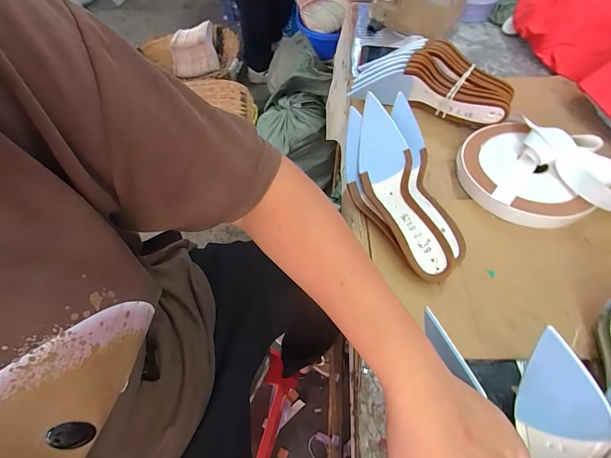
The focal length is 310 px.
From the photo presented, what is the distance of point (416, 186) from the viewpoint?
0.444m

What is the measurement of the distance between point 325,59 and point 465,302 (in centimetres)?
97.5

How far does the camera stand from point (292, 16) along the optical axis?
5.589 feet

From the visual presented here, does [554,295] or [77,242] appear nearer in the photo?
[77,242]

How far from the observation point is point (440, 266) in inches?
14.51

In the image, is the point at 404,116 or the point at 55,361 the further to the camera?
the point at 404,116

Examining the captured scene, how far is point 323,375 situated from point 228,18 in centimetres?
251.3

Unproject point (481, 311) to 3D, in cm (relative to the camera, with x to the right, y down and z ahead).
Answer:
(20.7, 9.7, 36.6)

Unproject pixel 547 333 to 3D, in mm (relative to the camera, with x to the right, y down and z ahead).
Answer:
(206, 89, 265)

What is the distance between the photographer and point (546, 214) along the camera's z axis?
0.398 metres

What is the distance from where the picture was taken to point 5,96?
151 mm

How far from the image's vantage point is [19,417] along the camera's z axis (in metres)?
0.176

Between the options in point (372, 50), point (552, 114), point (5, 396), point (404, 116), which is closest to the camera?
point (5, 396)

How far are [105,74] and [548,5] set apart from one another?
0.781m

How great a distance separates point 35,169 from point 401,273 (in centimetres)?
36.0

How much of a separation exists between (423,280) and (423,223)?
0.070 metres

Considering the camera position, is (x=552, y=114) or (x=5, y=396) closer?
(x=5, y=396)

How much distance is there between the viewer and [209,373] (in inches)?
16.11

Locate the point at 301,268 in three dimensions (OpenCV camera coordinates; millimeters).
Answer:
(-4, 34, 270)

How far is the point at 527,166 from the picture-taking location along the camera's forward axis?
0.437 metres

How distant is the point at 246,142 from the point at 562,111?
1.989 feet

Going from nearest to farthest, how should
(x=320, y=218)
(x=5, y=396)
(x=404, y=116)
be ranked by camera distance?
(x=5, y=396) < (x=320, y=218) < (x=404, y=116)

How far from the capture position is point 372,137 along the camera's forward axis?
1.415 ft
